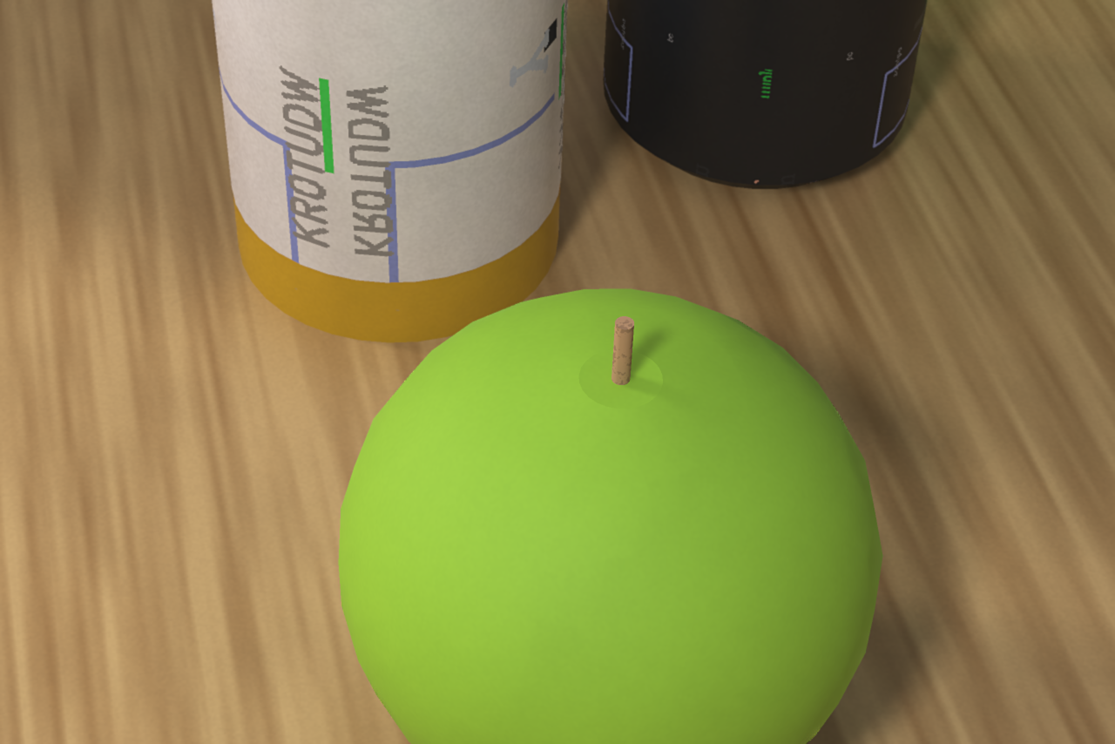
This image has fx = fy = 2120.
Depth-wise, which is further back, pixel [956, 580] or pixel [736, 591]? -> pixel [956, 580]
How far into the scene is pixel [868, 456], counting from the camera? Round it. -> 37 cm
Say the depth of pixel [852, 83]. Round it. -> 40 cm
